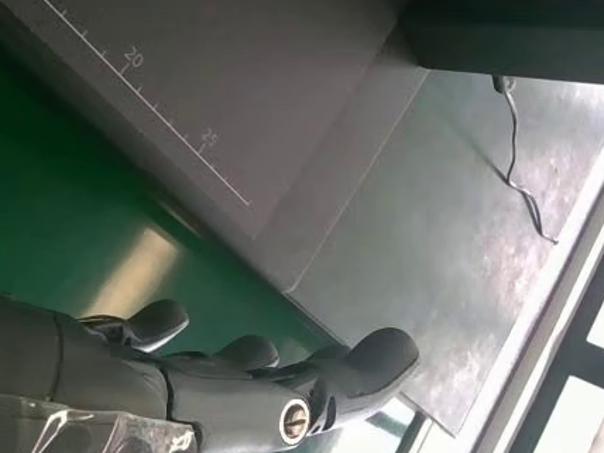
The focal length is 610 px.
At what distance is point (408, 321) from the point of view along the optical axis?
0.454m

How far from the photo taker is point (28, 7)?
7.21 inches

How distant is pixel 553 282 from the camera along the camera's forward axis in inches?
74.60

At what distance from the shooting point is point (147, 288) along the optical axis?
0.300 metres
